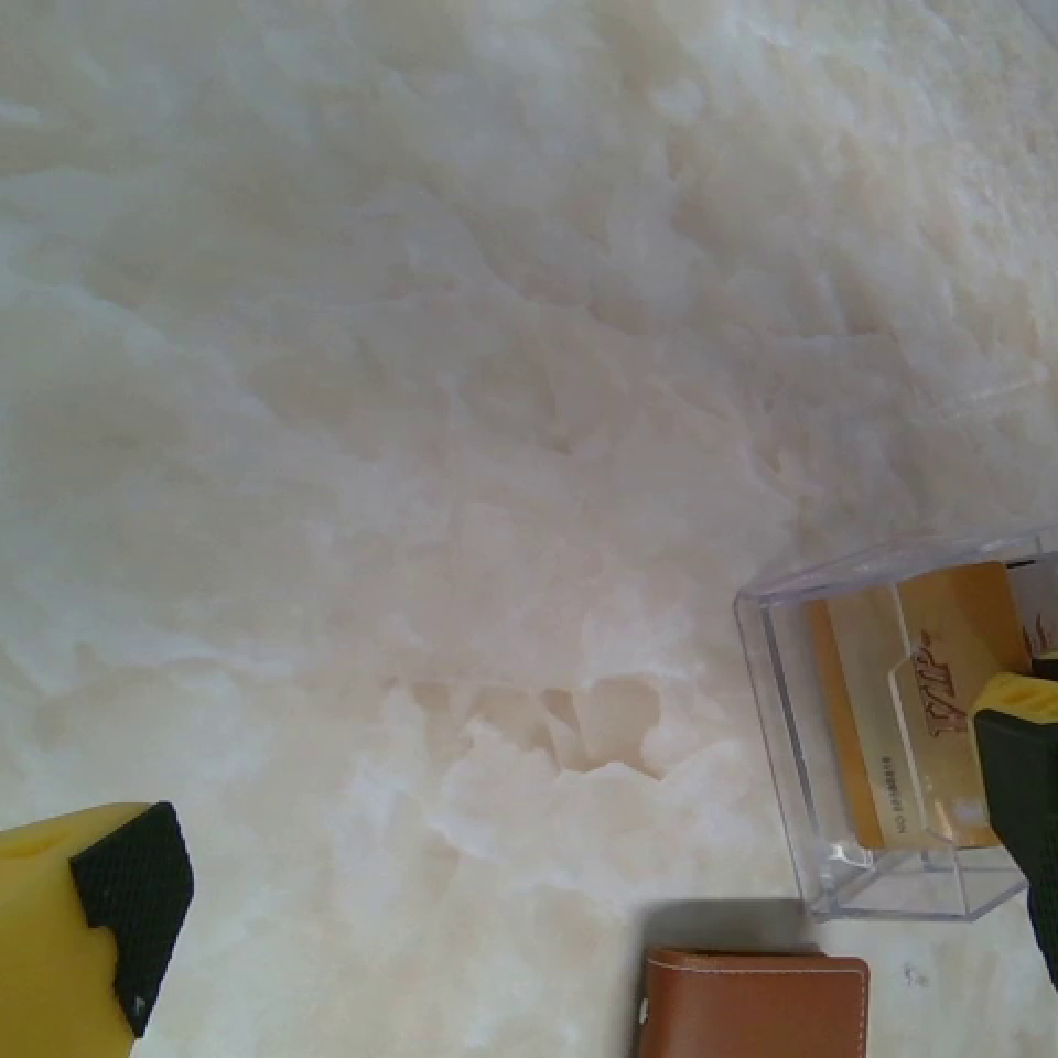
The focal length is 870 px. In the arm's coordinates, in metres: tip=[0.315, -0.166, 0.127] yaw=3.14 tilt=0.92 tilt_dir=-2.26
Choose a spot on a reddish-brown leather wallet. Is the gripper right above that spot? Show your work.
Reddish-brown leather wallet: pixel (713, 1003)
Where the gripper would land: (262, 786)
Error right in the picture ~ 0.111 m
Error up in the picture ~ -0.057 m
Picture right, in the arm's axes = (cos(yaw), sin(yaw)) = (cos(3.14), sin(3.14)) = (-1.000, 0.002)
Picture up, in the arm's axes = (-sin(yaw), cos(yaw)) = (-0.002, -1.000)
Move = error right * picture right + error up * picture up = 0.111 * (-1.000, 0.002) + (-0.057) * (-0.002, -1.000) = (-0.111, 0.057) m
New position = tip + move = (0.315, -0.166) + (-0.111, 0.057) = (0.204, -0.109) m
Distance to move = sqrt((-0.111)**2 + 0.057**2) = 0.125 m
Lined up (within 0.02 m)? 0.125 >= 0.02, so no
